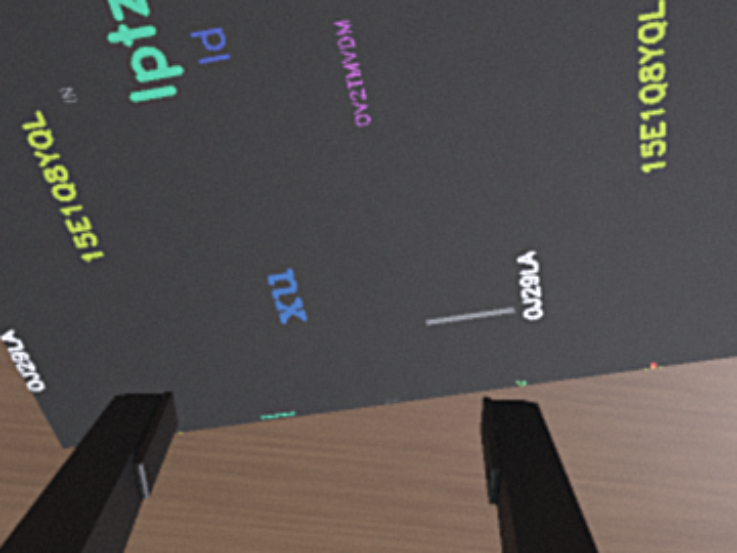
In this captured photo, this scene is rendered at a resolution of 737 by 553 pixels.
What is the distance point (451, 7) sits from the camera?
157 mm

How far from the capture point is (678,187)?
17.6 cm

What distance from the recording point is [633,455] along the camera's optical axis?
0.795ft

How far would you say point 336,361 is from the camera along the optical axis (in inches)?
8.17

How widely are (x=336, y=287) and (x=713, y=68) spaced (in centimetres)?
10.2

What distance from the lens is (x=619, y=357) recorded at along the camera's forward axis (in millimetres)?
203

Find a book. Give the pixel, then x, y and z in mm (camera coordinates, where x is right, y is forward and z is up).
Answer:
(347, 134), at (-5, 173, 33)

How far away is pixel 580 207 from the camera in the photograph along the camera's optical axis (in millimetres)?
180

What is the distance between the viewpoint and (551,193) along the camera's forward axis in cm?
17.8

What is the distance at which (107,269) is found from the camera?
19.5cm

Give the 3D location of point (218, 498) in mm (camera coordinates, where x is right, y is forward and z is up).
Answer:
(-51, 260, -75)

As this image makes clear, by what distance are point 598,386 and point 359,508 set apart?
92 millimetres

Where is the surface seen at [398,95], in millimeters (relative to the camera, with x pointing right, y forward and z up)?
(7, 168, 40)
